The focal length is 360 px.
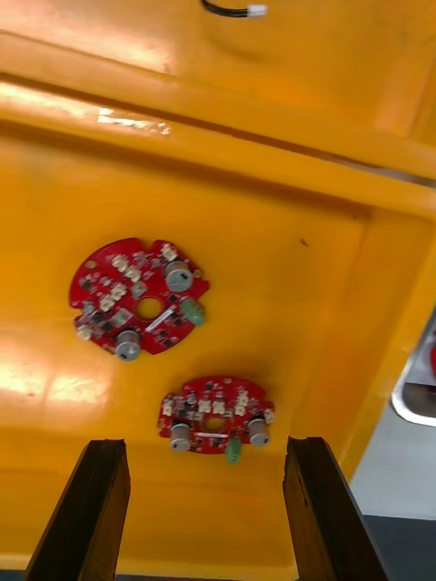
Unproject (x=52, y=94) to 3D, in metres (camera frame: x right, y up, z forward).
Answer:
(-0.068, 0.081, 0.153)

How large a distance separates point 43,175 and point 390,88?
0.225 m

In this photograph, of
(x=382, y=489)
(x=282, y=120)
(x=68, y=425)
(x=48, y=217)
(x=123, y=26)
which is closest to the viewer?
(x=282, y=120)

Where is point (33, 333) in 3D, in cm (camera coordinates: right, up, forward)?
(-12.7, -3.8, 25.7)

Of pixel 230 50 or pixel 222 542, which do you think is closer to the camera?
pixel 230 50

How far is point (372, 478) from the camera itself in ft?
1.119

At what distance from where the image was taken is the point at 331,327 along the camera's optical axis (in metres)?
0.276

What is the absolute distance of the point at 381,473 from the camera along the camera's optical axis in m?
0.339

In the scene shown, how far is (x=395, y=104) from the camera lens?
22.6 cm

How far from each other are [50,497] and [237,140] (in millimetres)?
302

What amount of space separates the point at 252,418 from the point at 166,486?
0.343ft

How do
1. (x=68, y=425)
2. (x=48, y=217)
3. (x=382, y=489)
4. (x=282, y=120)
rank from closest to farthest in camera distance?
1. (x=282, y=120)
2. (x=48, y=217)
3. (x=68, y=425)
4. (x=382, y=489)

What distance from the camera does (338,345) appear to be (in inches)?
10.44

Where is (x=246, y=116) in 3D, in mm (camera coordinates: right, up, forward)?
(17, 76, 163)

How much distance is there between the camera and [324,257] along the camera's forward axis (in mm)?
257

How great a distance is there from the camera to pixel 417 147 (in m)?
0.173

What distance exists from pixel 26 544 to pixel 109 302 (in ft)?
0.610

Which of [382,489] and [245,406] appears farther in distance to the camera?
[382,489]

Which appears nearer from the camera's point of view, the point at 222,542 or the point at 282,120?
the point at 282,120

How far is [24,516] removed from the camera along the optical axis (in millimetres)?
268

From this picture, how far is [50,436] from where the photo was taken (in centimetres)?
28.9

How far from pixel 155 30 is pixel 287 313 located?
202mm

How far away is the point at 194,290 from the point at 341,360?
0.386 feet
